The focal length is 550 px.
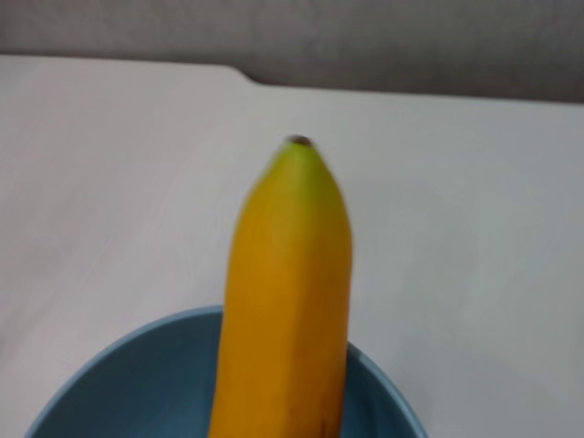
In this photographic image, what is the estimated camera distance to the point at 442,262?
0.336 meters

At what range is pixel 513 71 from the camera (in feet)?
1.415

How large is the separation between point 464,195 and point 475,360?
118mm

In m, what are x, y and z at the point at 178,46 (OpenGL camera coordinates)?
(-0.121, 0.176, -0.561)

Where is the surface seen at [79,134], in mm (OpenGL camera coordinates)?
(-211, 83, -538)

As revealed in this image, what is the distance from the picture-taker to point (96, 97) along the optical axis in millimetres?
578

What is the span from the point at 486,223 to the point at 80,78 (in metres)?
0.471

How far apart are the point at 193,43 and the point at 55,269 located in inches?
10.22

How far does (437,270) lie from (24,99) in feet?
1.655

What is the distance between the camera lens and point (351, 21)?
454mm

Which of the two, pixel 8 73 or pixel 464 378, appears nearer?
pixel 464 378

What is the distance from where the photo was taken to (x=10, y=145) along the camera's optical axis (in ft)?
1.828

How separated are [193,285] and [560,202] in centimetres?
24.1

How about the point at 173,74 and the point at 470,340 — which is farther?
the point at 173,74

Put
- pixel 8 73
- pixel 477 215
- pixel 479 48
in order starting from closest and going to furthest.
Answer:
pixel 477 215 → pixel 479 48 → pixel 8 73

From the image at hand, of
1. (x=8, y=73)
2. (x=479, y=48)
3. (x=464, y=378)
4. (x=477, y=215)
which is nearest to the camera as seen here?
(x=464, y=378)

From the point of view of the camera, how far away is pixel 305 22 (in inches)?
18.60

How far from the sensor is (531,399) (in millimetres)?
271

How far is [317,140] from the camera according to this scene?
1.448 feet

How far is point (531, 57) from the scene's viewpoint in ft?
1.368

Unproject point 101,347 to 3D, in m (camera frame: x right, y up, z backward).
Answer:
(-0.128, -0.083, -0.362)

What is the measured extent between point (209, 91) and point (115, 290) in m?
0.224
